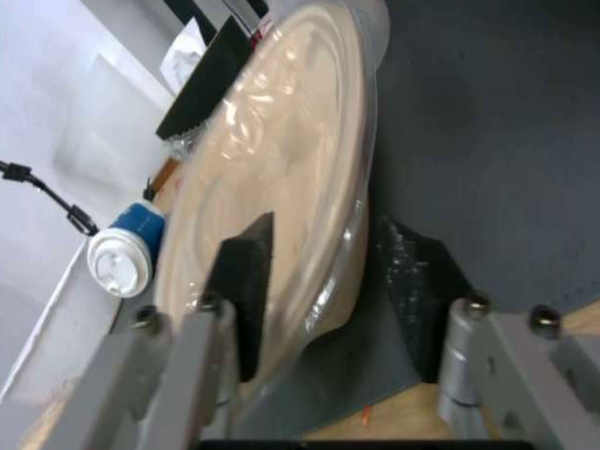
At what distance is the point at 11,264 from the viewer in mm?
1059

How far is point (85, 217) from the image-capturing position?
0.775 meters

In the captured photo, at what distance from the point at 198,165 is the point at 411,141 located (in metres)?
0.144

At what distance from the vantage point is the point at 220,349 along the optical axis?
8.1cm

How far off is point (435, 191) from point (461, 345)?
0.090m

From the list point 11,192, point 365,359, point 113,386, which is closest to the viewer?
point 113,386

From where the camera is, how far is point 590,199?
0.110 metres

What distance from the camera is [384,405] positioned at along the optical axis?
0.435 feet

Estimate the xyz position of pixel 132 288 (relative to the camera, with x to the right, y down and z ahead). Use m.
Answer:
(-0.257, 0.073, 0.478)

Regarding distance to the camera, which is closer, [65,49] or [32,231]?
[65,49]

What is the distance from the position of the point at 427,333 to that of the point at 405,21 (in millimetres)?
230

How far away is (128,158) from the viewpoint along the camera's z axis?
0.846 meters

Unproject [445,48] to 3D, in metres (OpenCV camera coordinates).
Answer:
(0.098, -0.089, 0.207)

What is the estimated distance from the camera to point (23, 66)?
2.340 ft

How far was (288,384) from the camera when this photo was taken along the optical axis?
0.593 feet

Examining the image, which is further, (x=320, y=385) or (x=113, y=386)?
(x=320, y=385)

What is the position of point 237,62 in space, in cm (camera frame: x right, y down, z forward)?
(-12.3, -24.2, 61.5)

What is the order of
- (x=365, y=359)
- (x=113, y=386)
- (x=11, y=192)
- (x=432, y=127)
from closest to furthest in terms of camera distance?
(x=113, y=386), (x=365, y=359), (x=432, y=127), (x=11, y=192)

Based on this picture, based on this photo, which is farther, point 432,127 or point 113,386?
point 432,127

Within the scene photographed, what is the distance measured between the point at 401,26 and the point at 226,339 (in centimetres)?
25.5

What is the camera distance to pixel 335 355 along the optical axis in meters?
0.165

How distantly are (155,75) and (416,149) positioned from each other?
0.735m

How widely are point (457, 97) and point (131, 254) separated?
449 millimetres
